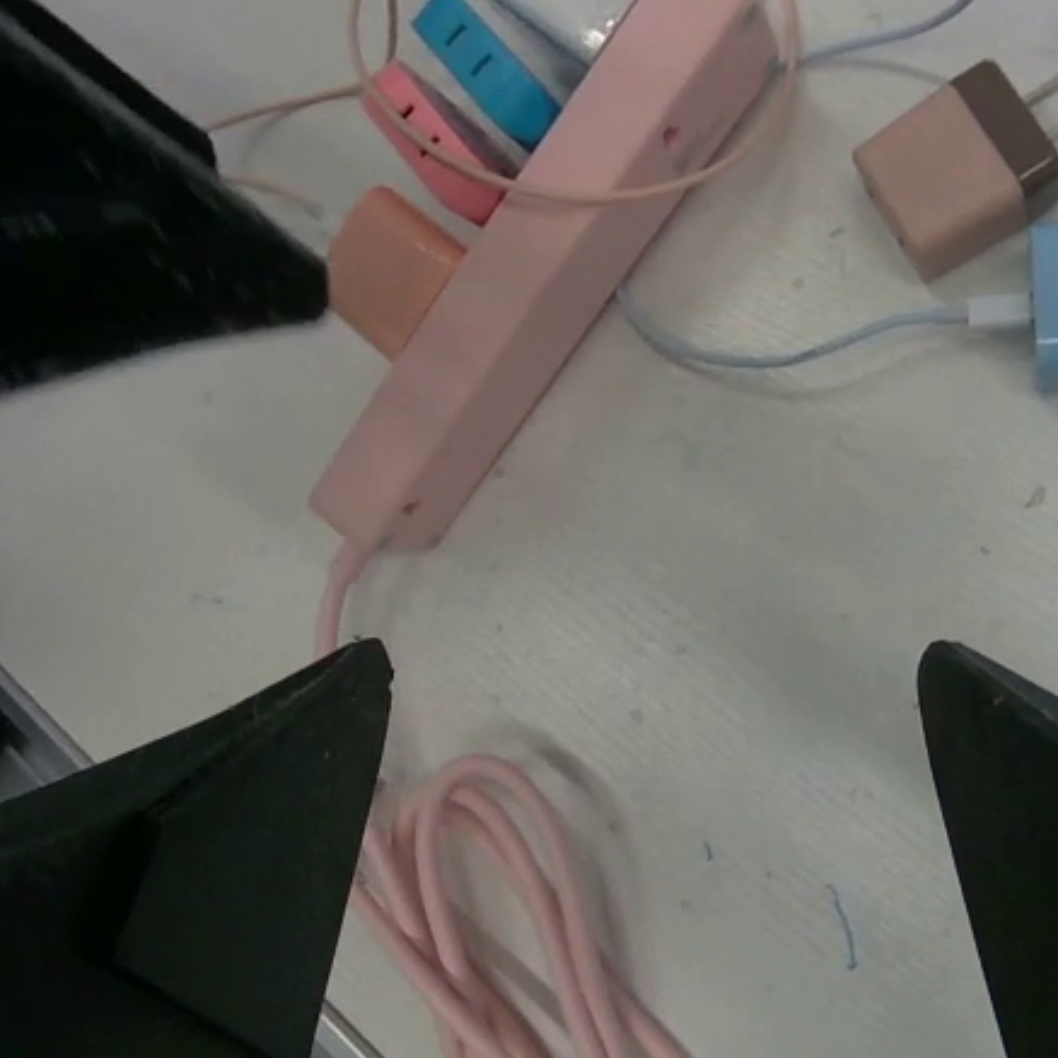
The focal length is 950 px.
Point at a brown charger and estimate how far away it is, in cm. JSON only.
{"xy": [962, 172], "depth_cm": 25.5}
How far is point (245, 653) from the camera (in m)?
0.352
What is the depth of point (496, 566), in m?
0.320
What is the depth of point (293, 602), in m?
0.347
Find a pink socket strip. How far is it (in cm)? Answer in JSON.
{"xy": [687, 59], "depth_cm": 25.6}
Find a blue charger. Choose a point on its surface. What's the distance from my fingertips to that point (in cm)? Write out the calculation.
Where the fingertips would meet: pixel (652, 666), depth ≈ 14.9 cm
Blue charger: pixel (506, 90), depth ≈ 26.1 cm
Forward = object depth − fingertip depth = 26.1 − 14.9 = 11.2 cm
Right of the fingertips ≈ -4.2 cm
Down from the fingertips ≈ -14.5 cm
Distance = √(forward² + right² + down²) = √(11.2² + (-4.2)² + (-14.5)²) = 18.8 cm
